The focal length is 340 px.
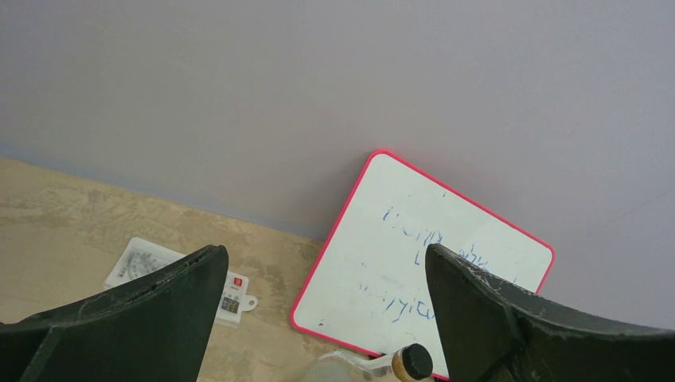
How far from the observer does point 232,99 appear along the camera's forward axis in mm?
429

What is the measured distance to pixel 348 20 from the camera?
37.7 centimetres

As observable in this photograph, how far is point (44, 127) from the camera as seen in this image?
1.406ft

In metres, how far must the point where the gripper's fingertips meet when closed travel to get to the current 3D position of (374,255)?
0.390

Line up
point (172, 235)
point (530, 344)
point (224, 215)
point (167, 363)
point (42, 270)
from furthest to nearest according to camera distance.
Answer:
point (224, 215)
point (172, 235)
point (42, 270)
point (167, 363)
point (530, 344)

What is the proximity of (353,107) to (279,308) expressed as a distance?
325 mm

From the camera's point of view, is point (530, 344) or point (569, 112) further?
point (569, 112)

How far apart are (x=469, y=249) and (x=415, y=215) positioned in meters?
0.121

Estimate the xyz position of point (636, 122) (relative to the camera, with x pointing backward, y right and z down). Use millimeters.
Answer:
(-544, 473, -115)

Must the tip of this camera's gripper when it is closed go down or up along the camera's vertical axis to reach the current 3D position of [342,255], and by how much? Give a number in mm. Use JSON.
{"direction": "down", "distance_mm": 66}

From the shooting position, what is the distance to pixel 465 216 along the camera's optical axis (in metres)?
0.564

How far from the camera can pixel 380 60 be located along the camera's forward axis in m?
0.415

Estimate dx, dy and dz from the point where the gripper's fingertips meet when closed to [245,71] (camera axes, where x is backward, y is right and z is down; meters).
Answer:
(-0.256, -0.107, -0.171)

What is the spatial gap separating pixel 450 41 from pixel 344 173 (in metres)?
0.240

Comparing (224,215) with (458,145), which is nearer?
(458,145)

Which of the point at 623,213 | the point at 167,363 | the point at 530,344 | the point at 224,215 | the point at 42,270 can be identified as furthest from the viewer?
the point at 623,213

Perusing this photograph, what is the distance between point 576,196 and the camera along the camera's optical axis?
68.0 centimetres

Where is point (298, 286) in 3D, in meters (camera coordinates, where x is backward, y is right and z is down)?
(-0.582, -0.074, 0.157)

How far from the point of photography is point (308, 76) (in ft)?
1.371

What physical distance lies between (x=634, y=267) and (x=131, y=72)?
100.0 centimetres

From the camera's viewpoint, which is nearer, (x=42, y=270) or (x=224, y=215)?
(x=42, y=270)

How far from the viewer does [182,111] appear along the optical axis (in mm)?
434

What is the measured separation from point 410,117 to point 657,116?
0.412 m

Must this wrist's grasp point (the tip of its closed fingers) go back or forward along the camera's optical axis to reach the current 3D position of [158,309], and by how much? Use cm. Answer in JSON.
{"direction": "back", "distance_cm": 5.5}

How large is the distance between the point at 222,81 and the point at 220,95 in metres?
0.019

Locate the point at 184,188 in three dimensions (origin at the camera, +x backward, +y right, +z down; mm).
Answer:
(-529, -246, -10)

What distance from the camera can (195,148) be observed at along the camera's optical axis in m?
0.478
